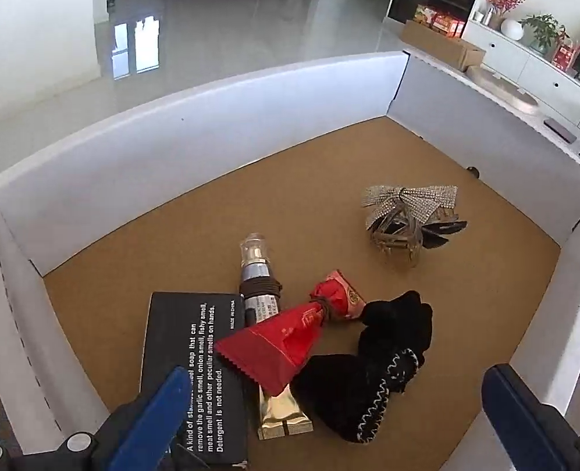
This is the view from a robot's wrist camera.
Depth estimate for the spot at pixel x=538, y=61, please. Use a full sentence.

The range from the camera to the spot at pixel x=538, y=61 is 2.024 meters.

Do you have the white box in sight?

yes

Point to the red sachet.

x=284, y=345

Is the spot at pixel x=91, y=85 further away from the camera than the spot at pixel x=347, y=415?

yes

